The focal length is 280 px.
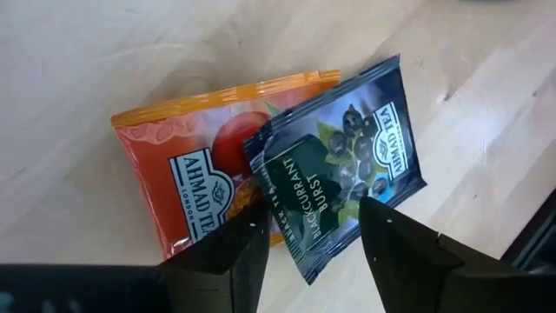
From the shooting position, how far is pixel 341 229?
0.360ft

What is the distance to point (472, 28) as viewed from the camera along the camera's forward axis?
0.13 m

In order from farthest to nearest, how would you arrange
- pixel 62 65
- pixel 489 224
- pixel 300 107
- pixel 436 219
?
pixel 489 224
pixel 436 219
pixel 300 107
pixel 62 65

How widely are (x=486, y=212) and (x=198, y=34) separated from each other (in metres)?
0.19

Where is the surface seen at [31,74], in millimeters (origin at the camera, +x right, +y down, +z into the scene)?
(-63, -21, 70)

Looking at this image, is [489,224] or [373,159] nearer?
[373,159]

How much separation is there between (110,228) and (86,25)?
0.06 metres

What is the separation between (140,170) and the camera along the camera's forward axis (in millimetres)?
79

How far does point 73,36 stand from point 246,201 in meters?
0.07

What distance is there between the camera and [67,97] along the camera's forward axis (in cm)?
7.5

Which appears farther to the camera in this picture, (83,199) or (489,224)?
(489,224)

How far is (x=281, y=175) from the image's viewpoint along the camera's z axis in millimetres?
94

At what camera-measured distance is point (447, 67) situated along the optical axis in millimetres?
127

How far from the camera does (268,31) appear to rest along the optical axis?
91 millimetres

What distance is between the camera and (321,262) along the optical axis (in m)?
0.11

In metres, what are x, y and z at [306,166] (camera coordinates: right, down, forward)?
(0.009, 0.003, 0.097)

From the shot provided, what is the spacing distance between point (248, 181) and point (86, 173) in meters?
0.05
